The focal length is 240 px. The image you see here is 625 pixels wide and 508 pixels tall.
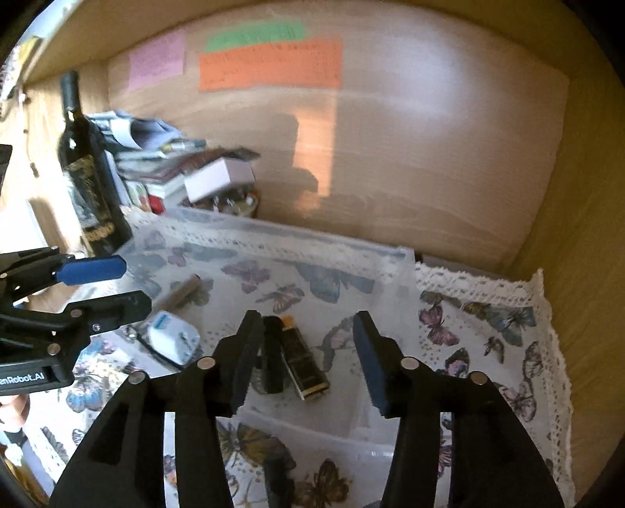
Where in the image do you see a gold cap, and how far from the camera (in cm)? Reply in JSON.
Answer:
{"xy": [302, 364], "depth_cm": 17.5}

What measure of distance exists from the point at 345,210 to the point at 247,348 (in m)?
0.271

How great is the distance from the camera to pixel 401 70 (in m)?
0.196

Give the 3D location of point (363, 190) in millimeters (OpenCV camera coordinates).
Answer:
(75, -92, 305)

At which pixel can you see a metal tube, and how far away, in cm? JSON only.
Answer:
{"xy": [181, 291], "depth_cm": 23.0}

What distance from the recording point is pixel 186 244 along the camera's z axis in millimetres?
286

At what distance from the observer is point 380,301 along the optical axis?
244mm

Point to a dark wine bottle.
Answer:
[88, 175]

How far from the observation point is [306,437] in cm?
13.9

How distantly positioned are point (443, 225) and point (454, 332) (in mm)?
156

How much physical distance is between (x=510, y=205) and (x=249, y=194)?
1.203 ft

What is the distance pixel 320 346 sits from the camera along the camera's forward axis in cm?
20.2

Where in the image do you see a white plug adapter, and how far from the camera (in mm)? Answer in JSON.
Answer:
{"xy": [171, 336], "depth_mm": 155}

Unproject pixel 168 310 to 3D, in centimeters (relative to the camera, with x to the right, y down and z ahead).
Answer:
(-14.2, 5.2, 21.5)

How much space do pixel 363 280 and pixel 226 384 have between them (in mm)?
217

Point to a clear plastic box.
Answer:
[297, 238]

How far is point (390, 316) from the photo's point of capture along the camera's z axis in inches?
9.05

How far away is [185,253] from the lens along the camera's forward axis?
283 mm

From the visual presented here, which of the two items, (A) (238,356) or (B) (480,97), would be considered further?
(B) (480,97)

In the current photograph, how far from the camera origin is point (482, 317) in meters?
0.220

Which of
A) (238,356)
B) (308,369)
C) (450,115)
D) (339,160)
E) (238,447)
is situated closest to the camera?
(238,356)

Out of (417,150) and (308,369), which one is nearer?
(308,369)

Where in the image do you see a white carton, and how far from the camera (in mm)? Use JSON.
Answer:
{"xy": [218, 177], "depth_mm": 270}
